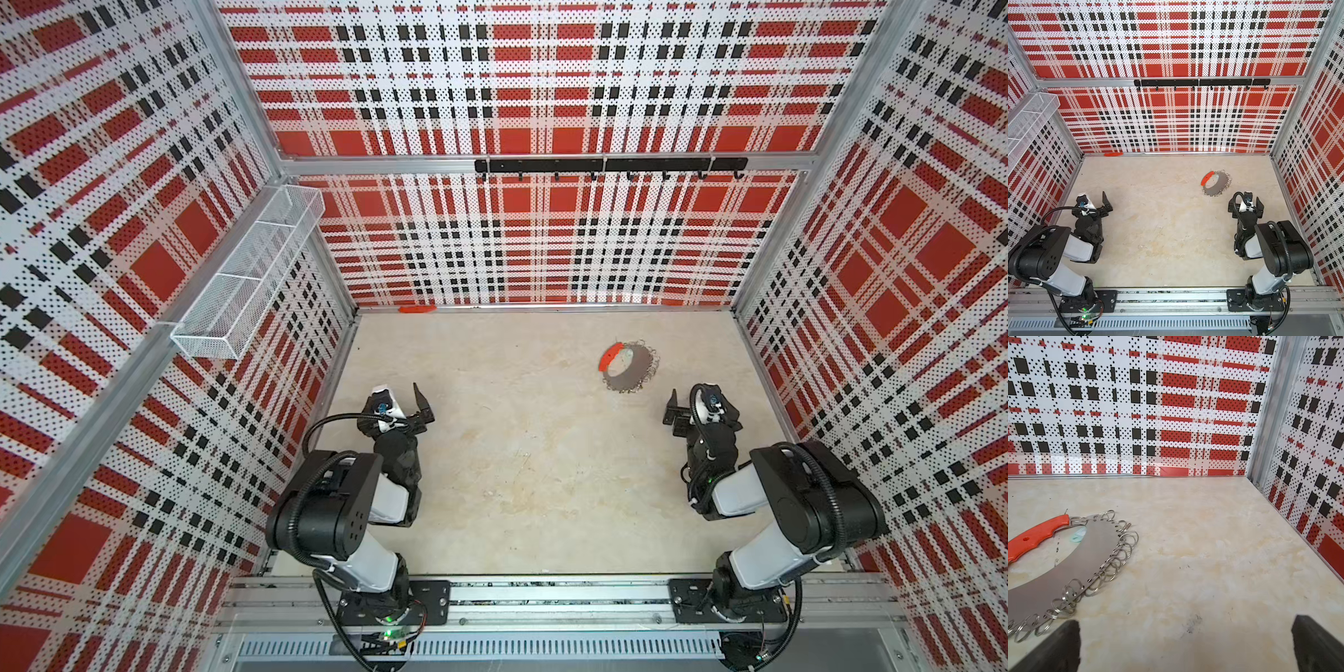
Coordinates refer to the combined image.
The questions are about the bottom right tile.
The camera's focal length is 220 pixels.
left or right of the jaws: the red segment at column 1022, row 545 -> left
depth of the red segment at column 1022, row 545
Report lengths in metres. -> 0.267
